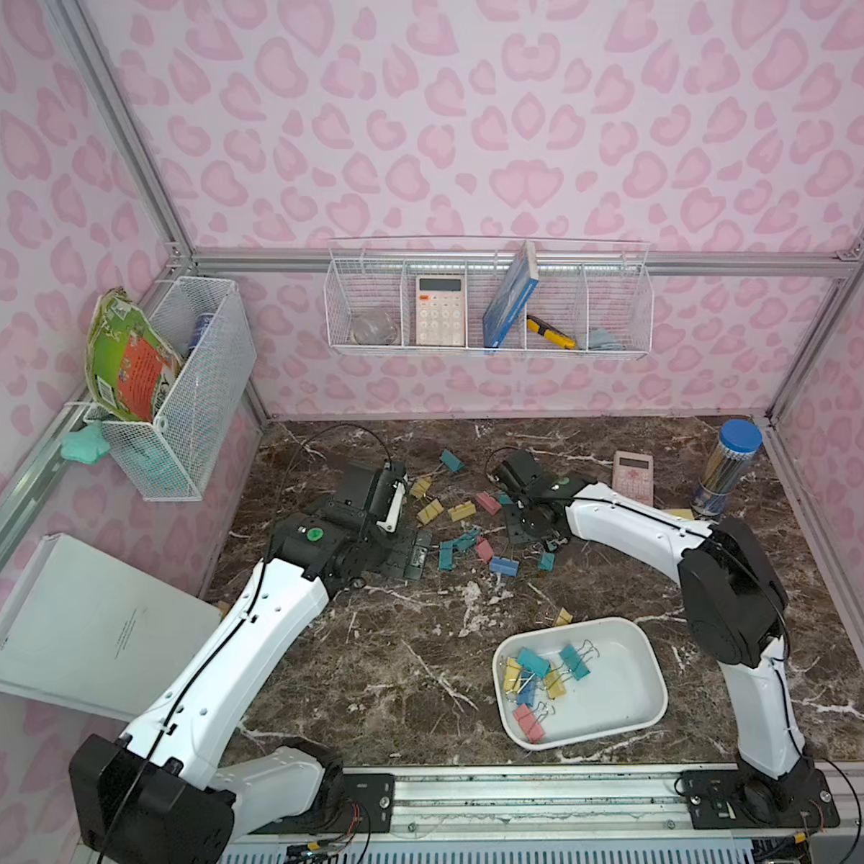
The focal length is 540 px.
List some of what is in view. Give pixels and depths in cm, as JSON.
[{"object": "pencil jar blue lid", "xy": [739, 439], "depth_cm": 92.7}]
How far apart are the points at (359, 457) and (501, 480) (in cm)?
48.2
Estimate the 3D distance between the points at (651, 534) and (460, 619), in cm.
44.7
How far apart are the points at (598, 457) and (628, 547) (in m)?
0.547
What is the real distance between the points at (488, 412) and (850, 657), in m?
0.832
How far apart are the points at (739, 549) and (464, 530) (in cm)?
58.0
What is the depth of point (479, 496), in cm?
107.1
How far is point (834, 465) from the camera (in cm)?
108.3
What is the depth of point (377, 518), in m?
0.604
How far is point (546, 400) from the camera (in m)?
1.246
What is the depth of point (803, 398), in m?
1.188
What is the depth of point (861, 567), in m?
1.013
